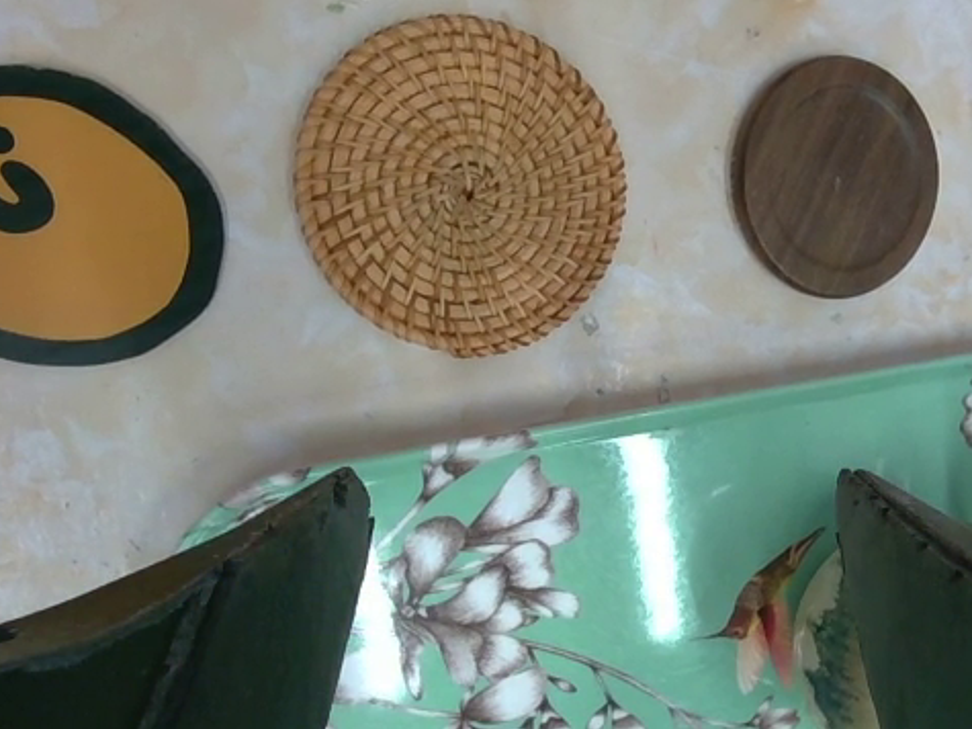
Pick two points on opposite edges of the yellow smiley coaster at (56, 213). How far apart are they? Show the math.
Actual span ~ 8.2 cm
Opposite edges: (78, 76), (78, 365)
Span in pixels = 365 - 76 = 289 px
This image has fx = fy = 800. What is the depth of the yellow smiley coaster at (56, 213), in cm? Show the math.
Distance = focal length * actual span / span in pixels = 800 * 8.2 / 289 = 22.7 cm
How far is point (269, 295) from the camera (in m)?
0.248
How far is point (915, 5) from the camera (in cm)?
31.0
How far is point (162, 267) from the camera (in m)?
0.235
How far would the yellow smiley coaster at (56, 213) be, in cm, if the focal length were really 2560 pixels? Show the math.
Distance = focal length * actual span / span in pixels = 2560 * 8.2 / 289 = 72.6 cm
